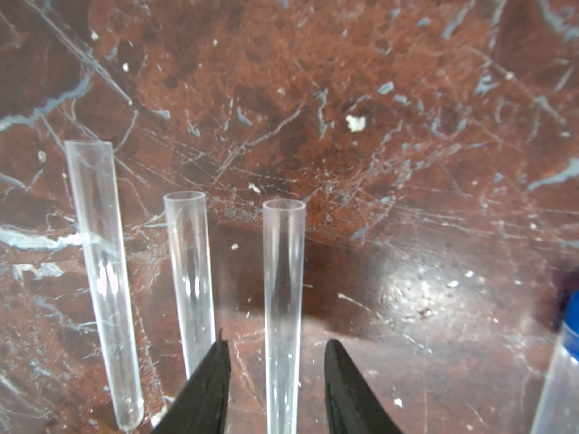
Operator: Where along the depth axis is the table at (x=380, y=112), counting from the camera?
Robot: 8.1 cm
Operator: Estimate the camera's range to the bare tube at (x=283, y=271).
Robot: 10.2 cm
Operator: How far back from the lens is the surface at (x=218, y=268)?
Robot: 10.7 cm
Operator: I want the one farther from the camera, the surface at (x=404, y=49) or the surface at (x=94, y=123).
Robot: the surface at (x=94, y=123)
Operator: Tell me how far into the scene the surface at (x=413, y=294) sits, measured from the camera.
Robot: 9.6 cm
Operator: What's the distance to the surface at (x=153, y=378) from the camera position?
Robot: 13.4 cm
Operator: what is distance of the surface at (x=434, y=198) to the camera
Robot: 8.6 cm
